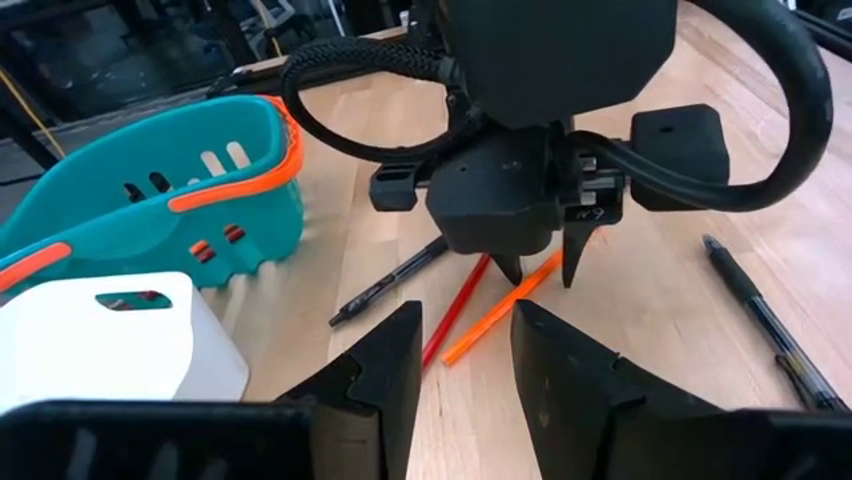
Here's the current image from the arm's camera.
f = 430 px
**Question:** Is the teal basket @ [127, 175] to your left, gripper-wise? Answer yes or no.
**Answer:** yes

**Question:** Fingertips to the black pen @ [393, 282]: how far?
**Answer:** 0.212 m

**Question:** How much further along its pointing direction must the tool tip go to reach the level of the teal basket @ [127, 175]?
**Answer:** 0.300 m

